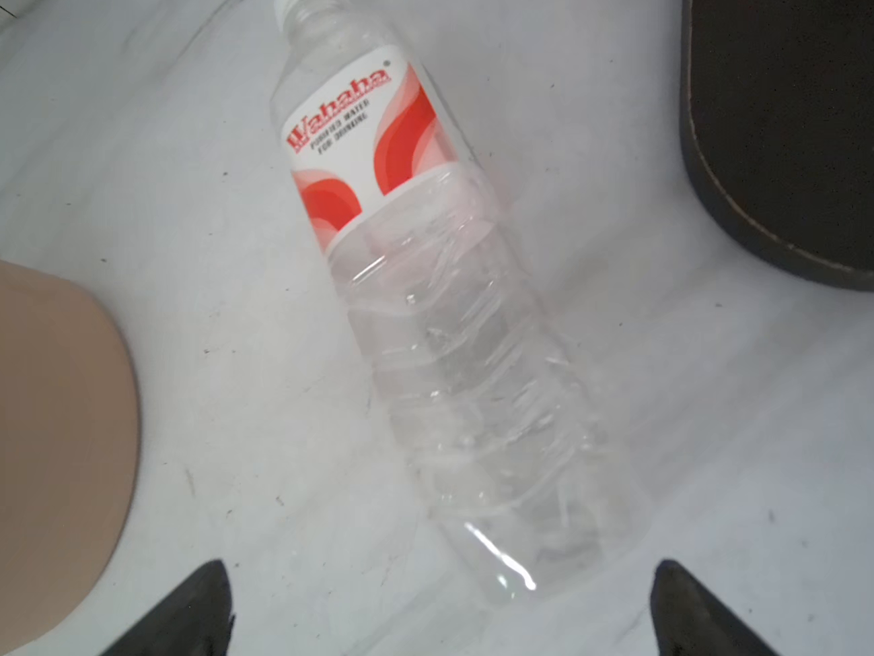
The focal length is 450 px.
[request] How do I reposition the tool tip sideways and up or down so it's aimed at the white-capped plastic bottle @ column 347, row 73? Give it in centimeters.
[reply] left 3.4 / up 9.1
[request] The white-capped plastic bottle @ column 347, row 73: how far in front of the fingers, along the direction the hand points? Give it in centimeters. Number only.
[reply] 10.9
